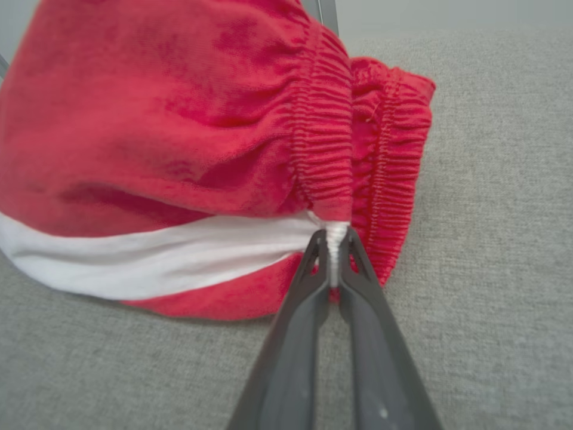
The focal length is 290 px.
**How far is the spot at pixel <277, 120> from where the picture was taken?**
3.6 inches

**Where along the depth axis is the spot at pixel <175, 406>, counting from the camera?**
4.2 inches

**Camera distance of the spot at pixel <486, 166>?**
5.0 inches

**Report the point-to-point distance between the spot at pixel <344, 20> and the spot at pixel <495, 297>.**
24.3 inches

**I'm trying to figure out if the spot at pixel <543, 147> or the spot at pixel <526, 289> is closer to the camera. Which?**
the spot at pixel <526, 289>

**Depth order question: does the spot at pixel <344, 20> come after the spot at pixel <495, 297> going away from the camera? Return a boolean.**
true

**How much distance lies between the spot at pixel <543, 147> and the spot at pixel <486, 166>, point to point?**
1.2 inches

**How far apart are the spot at pixel <175, 406> and the spot at pixel <526, 289> in real space, point to point?**
5.1 inches

